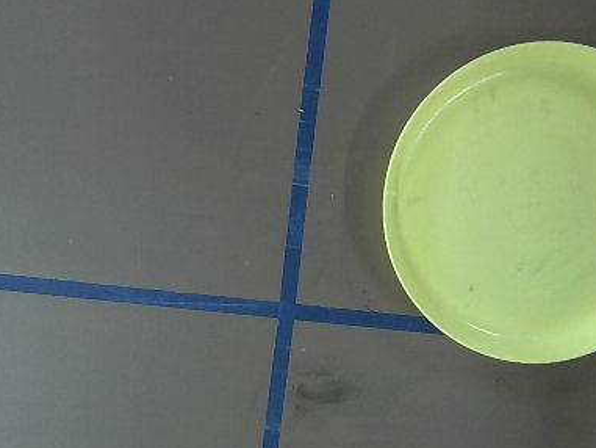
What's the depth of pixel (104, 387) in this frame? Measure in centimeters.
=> 43.0 cm
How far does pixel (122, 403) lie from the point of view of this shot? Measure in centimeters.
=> 43.2 cm
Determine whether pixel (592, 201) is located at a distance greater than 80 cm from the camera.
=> No
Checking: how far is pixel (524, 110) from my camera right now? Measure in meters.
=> 0.446 m
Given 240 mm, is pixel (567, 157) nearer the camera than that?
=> No
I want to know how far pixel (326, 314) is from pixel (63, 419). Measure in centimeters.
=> 17.4 cm
